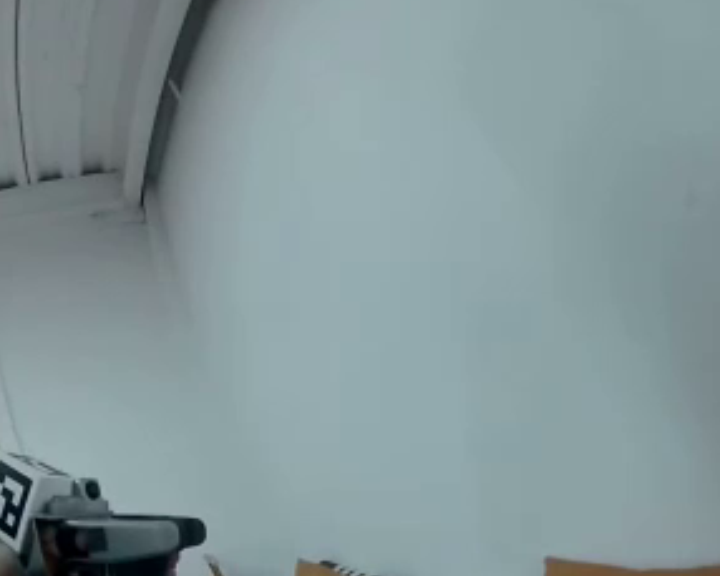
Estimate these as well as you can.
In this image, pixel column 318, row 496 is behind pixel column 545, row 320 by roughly 2.0 ft.
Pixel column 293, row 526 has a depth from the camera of 4.3 ft.
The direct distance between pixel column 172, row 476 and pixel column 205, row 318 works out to 2.5 ft.
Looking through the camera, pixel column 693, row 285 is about 1.1 ft away.
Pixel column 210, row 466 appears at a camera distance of 5.6 ft.
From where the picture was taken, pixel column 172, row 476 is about 5.3 ft away.
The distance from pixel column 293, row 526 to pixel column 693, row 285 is 4.9 ft.
